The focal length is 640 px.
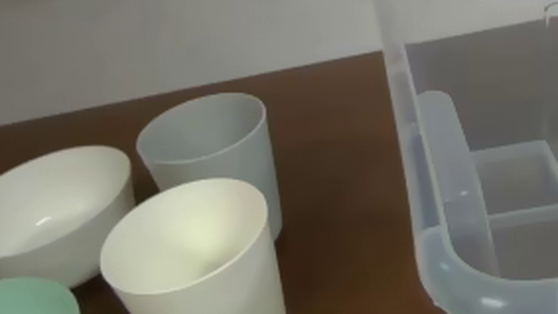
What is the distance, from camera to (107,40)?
2.160 ft

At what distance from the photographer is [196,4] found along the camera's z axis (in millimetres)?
629

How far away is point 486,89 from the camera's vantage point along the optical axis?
39.5 cm

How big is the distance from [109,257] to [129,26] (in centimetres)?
39.8

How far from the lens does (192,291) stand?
0.863ft

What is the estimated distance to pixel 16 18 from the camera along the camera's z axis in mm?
657

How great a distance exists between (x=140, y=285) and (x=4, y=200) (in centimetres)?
20.1

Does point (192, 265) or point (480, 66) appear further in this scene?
point (480, 66)

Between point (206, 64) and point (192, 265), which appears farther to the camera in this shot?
point (206, 64)

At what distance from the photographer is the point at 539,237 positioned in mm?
340

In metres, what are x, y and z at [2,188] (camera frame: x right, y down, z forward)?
(-0.189, 0.021, 0.464)

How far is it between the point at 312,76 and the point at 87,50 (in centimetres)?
23.2

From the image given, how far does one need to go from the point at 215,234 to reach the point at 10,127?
1.522 ft

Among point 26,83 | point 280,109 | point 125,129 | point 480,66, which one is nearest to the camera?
point 480,66

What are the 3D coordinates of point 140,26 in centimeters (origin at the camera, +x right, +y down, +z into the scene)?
(-13.5, -12.9, 64.7)

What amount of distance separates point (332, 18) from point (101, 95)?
25.7 centimetres

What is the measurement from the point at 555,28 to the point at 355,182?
167 millimetres

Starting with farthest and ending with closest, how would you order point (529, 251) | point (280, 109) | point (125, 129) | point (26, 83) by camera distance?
1. point (26, 83)
2. point (125, 129)
3. point (280, 109)
4. point (529, 251)

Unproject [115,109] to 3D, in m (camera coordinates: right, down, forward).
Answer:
(-0.168, -0.050, 0.686)

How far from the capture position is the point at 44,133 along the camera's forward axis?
0.675 meters

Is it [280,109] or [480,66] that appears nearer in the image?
[480,66]

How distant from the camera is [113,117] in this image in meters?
0.667

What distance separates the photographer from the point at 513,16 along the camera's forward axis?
36.9 centimetres
